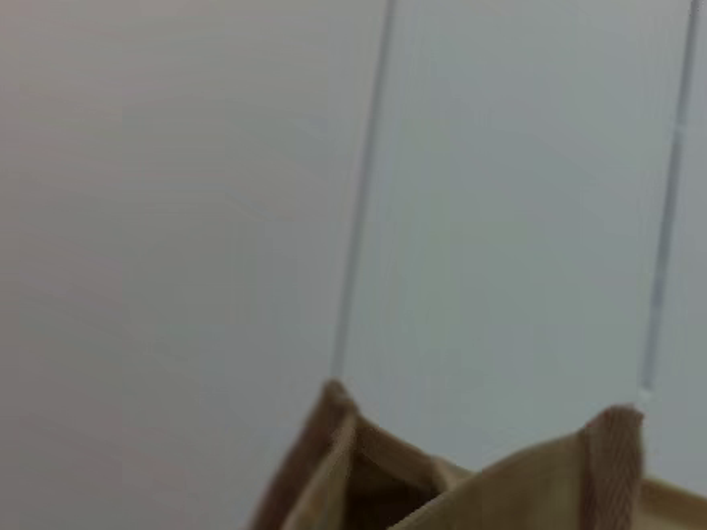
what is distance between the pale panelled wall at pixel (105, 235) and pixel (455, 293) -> 0.243 m
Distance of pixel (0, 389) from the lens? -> 0.366 m
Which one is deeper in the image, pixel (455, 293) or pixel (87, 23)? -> pixel (455, 293)
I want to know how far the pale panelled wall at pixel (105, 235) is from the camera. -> 0.399 m
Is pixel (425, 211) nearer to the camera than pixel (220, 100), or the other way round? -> pixel (220, 100)
